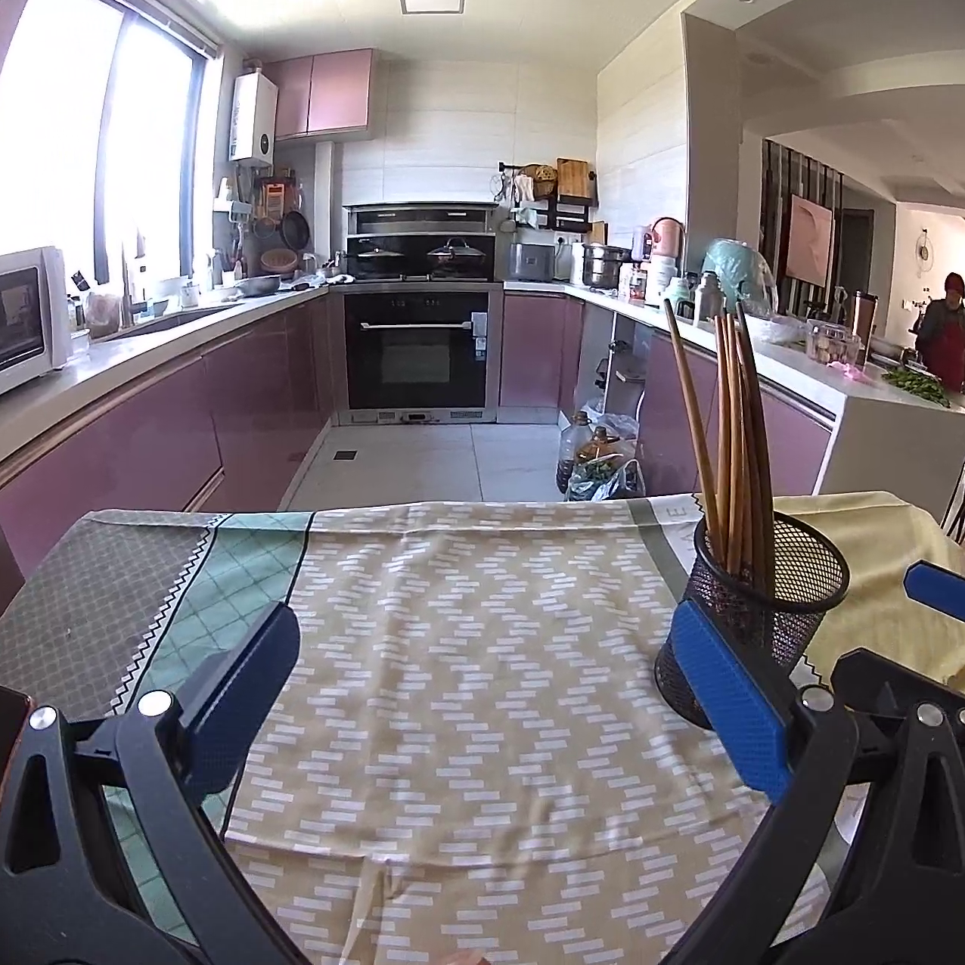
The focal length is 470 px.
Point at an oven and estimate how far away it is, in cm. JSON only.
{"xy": [420, 358], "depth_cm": 244.1}
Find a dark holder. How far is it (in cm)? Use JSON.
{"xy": [781, 622], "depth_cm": 17.0}
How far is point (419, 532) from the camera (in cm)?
36.9
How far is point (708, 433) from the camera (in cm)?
107.8
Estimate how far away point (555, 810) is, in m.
0.17
